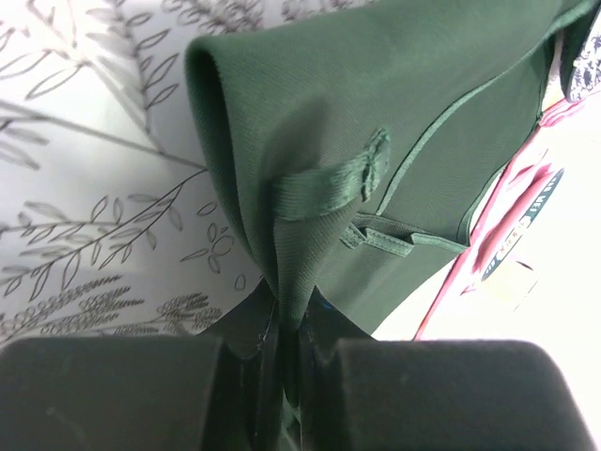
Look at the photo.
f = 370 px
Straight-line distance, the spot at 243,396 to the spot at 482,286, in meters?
approx. 0.759 meters
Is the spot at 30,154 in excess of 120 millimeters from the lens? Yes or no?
no
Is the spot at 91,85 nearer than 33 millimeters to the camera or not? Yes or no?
no
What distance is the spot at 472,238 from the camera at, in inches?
approx. 17.2 inches
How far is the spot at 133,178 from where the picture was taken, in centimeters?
approx. 8.3 centimeters
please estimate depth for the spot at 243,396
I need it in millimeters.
approx. 46 millimeters
